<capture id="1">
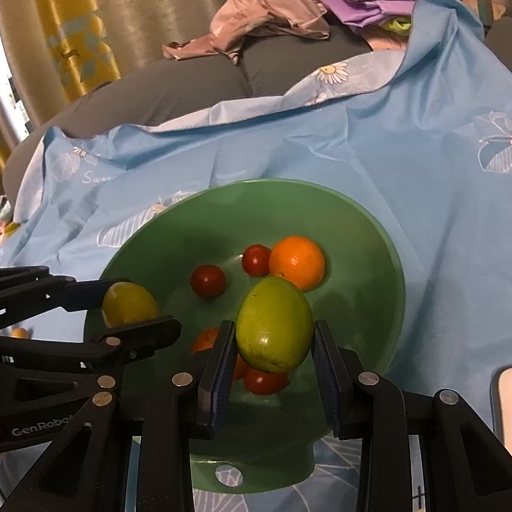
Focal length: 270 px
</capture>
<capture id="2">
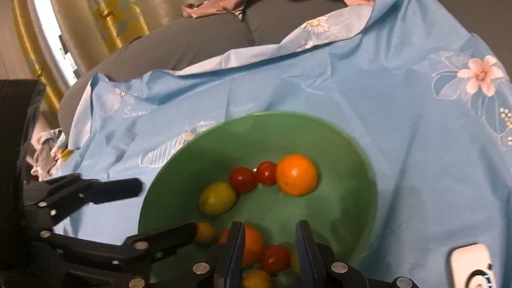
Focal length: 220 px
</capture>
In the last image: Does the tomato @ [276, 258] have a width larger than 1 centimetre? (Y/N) Y
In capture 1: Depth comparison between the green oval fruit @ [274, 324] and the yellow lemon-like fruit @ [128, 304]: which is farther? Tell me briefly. Probably the yellow lemon-like fruit.
